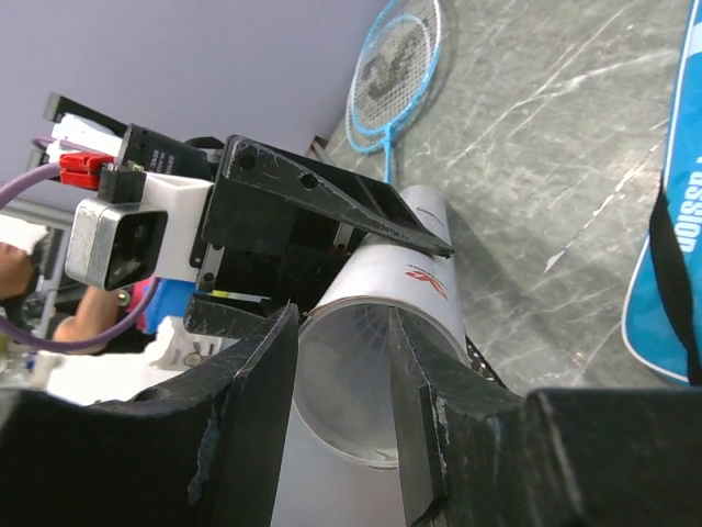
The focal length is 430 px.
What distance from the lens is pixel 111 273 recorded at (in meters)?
0.206

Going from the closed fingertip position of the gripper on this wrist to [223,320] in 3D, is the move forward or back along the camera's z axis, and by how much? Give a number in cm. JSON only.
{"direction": "forward", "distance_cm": 9.2}

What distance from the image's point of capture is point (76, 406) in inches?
1.55

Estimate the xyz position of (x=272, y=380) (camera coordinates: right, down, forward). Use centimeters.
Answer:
(-2.1, 2.9, 10.5)

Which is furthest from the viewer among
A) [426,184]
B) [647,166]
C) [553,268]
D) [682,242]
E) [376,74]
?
[376,74]

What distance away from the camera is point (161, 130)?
718mm

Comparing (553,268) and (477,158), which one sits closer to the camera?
(553,268)

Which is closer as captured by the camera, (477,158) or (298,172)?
(298,172)

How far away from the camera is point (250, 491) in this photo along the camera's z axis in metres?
0.085

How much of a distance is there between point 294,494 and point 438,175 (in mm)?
416

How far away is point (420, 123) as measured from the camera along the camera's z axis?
60.0 cm

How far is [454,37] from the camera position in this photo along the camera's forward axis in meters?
0.589

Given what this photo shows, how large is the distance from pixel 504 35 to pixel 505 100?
3.62 inches

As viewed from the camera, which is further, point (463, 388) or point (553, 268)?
point (553, 268)

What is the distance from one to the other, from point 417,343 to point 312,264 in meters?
0.171

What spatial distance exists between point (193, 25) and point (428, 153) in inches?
15.97

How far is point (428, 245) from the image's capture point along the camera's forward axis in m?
0.212

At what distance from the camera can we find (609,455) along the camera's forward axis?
0.030 m

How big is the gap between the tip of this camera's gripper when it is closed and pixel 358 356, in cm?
3.9

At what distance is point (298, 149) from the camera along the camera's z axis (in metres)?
0.838

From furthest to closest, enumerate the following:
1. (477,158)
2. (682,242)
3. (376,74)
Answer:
(376,74)
(477,158)
(682,242)

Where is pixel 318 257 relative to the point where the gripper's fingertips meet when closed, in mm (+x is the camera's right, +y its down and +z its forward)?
(-20, -21, 120)

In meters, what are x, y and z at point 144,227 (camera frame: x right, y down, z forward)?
(-0.110, -0.017, 0.220)

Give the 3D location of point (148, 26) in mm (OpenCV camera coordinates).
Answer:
(-307, -341, 621)

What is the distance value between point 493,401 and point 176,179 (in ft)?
0.720

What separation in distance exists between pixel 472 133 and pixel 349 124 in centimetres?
28.0

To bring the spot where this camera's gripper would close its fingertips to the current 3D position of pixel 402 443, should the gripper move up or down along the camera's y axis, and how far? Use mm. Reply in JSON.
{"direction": "down", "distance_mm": 27}
